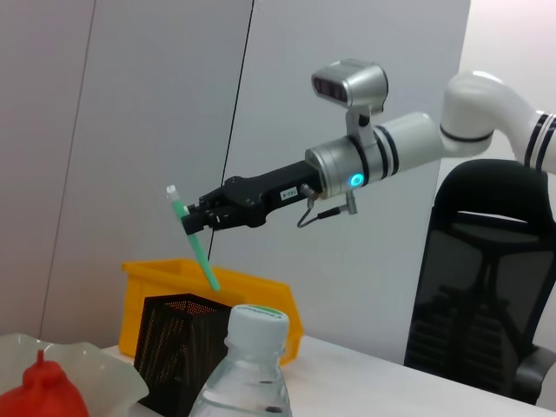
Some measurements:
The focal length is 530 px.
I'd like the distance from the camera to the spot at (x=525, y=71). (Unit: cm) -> around 185.4 centimetres
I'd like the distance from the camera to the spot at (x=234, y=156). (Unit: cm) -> around 102.2 centimetres
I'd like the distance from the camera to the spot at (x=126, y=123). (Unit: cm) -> around 75.0 centimetres
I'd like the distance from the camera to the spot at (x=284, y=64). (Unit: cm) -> around 99.8 centimetres
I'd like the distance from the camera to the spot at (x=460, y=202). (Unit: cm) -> around 177.0 centimetres
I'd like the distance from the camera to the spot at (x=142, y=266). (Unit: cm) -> around 70.4 centimetres
